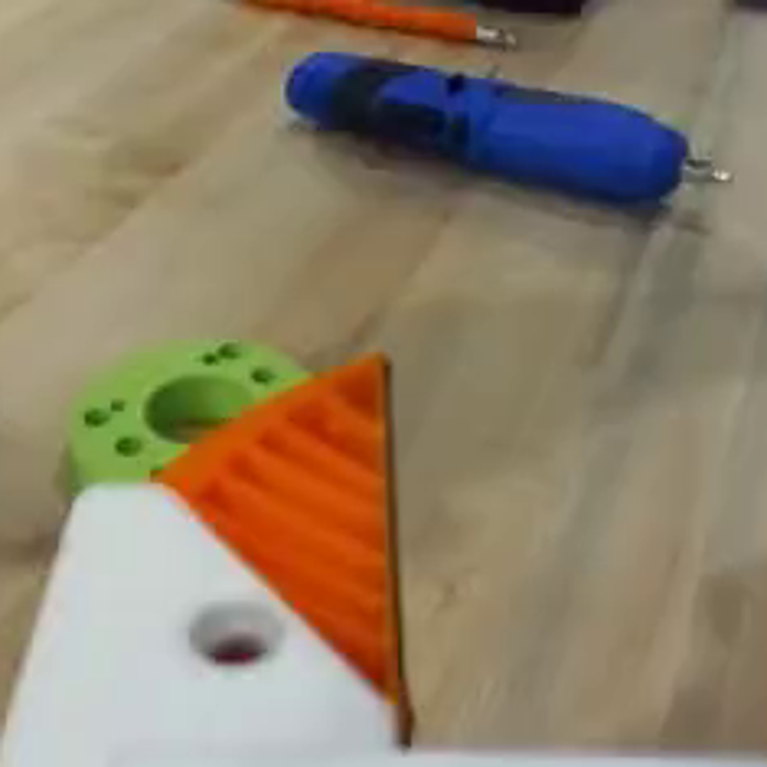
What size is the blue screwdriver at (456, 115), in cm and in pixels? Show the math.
Real size ≈ 22.0 cm
Opposite edges: (290, 74), (708, 179)
Size in the image = √((708 − 290)² + (179 − 74)²) = 431 px
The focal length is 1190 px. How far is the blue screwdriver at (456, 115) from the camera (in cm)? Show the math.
Depth = focal length × real size / size in the image = 1190 × 22.0 / 431 = 60.7 cm
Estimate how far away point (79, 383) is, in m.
0.447
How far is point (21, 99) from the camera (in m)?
0.638
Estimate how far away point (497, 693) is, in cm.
34.2
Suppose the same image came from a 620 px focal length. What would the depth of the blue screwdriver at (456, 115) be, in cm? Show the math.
Depth = focal length × real size / size in the image = 620 × 22.0 / 431 = 31.6 cm
